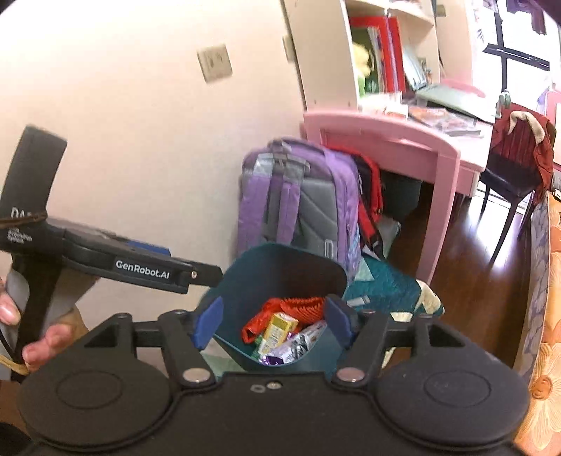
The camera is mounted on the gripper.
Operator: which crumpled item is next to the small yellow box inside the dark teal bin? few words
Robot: the red-orange cloth-like item
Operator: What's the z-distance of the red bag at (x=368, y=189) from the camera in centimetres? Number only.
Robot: 72.3
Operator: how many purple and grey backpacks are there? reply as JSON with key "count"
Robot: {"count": 1}
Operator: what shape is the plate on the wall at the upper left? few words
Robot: roughly square
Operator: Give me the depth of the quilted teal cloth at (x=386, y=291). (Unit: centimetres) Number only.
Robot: 70.5
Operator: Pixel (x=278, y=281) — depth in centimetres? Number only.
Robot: 58.6
